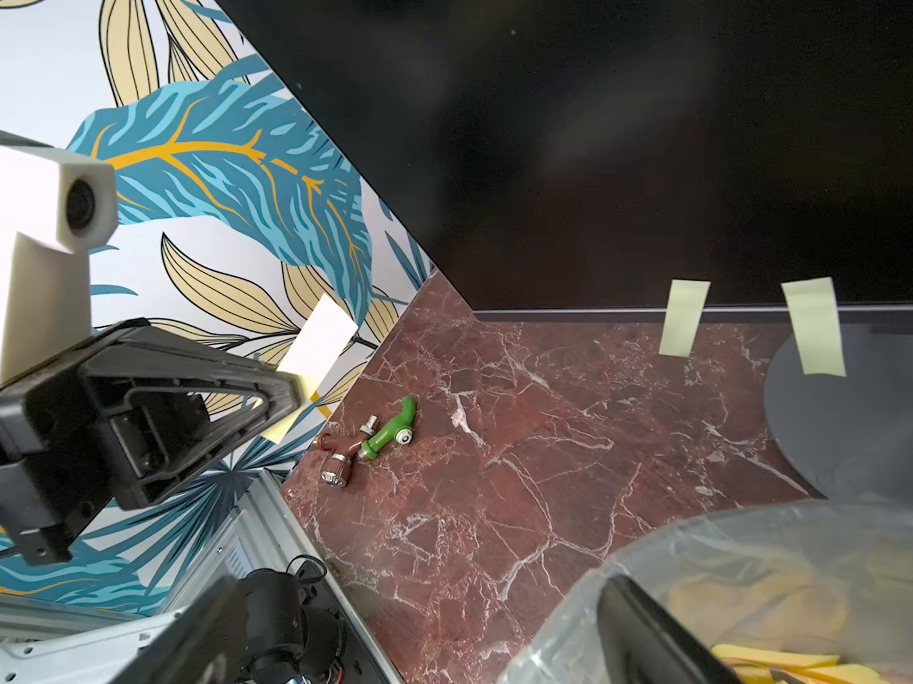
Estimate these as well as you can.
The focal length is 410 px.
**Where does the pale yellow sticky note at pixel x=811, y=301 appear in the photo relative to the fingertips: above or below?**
above

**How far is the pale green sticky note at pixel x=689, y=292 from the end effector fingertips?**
24.7 cm

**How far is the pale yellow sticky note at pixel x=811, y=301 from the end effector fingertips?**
26.4 cm

